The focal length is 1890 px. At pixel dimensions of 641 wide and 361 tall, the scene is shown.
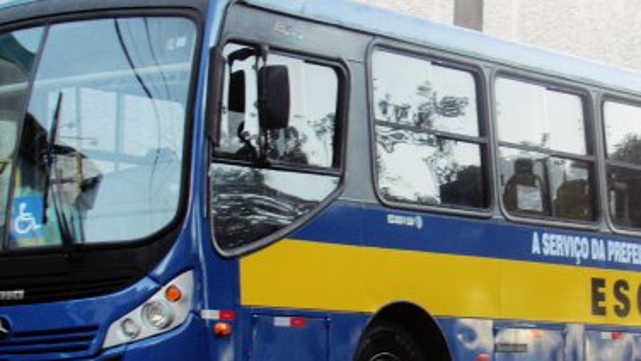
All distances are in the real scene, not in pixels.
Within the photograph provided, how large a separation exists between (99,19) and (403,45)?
2.38 metres

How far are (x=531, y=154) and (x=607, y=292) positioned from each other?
4.99ft

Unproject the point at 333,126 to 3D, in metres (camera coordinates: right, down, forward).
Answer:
(0.08, -0.35, 12.43)

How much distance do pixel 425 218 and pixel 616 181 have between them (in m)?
2.75

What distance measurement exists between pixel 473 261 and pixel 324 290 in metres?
1.75

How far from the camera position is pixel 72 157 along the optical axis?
1161 cm

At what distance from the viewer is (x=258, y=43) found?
1180cm

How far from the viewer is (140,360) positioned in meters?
11.2

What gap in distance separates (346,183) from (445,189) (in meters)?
1.18

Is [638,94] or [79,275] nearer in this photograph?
[79,275]

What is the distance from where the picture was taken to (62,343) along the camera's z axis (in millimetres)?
11424

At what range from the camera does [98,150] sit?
11.6m

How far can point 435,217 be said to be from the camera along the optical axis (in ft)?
43.4

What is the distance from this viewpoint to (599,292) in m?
15.0

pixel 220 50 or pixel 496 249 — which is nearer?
pixel 220 50

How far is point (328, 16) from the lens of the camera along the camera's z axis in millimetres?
12569

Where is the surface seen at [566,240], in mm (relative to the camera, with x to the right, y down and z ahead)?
(1916, 470, 14622)

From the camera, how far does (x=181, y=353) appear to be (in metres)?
11.2

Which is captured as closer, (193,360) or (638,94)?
(193,360)

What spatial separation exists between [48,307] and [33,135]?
1110 mm

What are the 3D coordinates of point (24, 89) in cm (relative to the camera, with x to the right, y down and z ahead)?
(-187, -58, 1203)
